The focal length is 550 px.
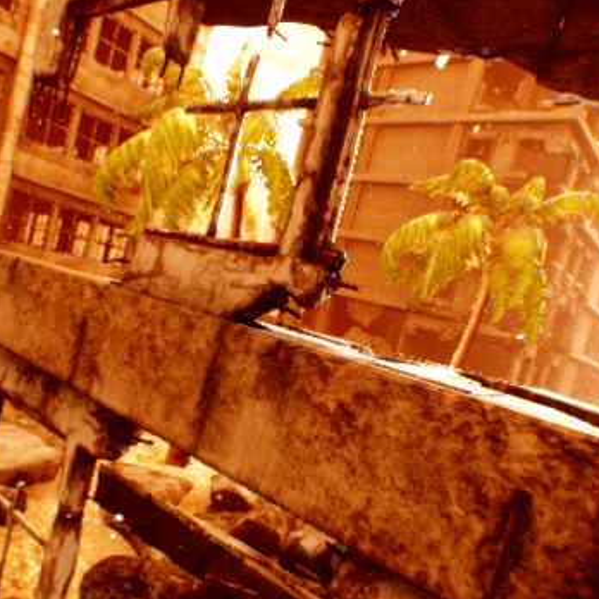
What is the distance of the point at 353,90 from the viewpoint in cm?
262

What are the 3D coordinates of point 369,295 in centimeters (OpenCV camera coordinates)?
(361, -8, 2887)

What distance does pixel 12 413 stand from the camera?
11154 millimetres

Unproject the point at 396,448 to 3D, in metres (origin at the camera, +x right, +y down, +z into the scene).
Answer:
(0.35, 0.55, 1.97)

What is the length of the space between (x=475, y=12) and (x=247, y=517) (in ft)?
23.8

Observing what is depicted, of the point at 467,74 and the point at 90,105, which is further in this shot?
the point at 467,74

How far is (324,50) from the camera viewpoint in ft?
113

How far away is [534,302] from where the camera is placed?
17.9m

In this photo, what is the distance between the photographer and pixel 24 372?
402 centimetres

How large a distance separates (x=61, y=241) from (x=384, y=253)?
13182mm

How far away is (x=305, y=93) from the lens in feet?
53.6

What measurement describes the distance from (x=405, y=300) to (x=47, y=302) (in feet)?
82.0

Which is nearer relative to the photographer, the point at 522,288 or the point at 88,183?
the point at 522,288

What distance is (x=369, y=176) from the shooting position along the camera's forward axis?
99.3ft

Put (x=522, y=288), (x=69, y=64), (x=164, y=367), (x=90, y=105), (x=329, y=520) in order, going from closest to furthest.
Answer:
(x=329, y=520)
(x=164, y=367)
(x=69, y=64)
(x=522, y=288)
(x=90, y=105)

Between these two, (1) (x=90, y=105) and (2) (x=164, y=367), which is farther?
(1) (x=90, y=105)

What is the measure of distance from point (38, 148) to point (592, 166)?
25166mm

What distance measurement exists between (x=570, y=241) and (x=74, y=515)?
2981cm

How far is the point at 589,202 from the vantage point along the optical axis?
18542mm

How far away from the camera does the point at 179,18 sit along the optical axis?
3.50 metres

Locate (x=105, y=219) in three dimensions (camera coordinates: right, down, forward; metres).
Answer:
(-6.55, -2.60, 18.85)

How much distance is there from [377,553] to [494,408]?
0.68m

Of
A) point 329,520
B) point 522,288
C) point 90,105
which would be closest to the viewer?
point 329,520
